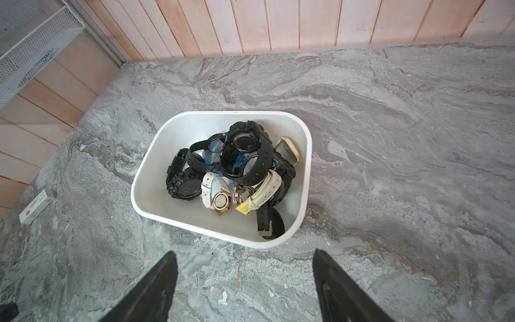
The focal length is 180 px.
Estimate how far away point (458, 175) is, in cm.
21.6
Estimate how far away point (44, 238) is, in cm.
36.4
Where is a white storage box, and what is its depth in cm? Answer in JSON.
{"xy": [190, 126], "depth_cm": 32.4}
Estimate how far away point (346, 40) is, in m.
0.37
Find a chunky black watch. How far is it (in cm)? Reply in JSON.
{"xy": [247, 141], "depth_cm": 24.3}
